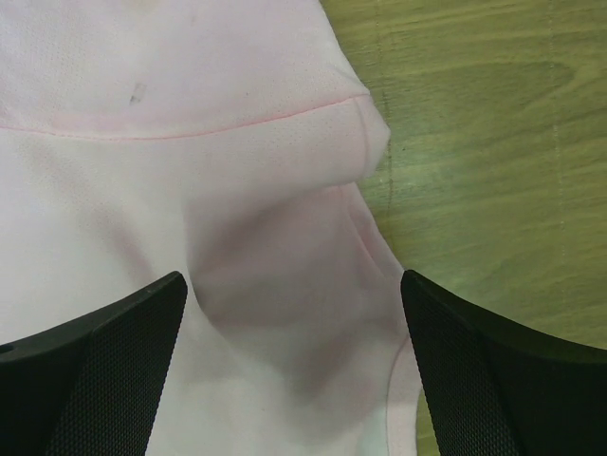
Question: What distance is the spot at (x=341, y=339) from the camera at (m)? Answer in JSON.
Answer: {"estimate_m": 0.166}

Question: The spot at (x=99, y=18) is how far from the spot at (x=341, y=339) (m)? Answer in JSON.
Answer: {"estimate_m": 0.166}

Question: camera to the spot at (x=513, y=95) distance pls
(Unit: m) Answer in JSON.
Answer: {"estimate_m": 0.150}

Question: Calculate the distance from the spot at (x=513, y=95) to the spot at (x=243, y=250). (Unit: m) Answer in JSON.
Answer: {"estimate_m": 0.129}

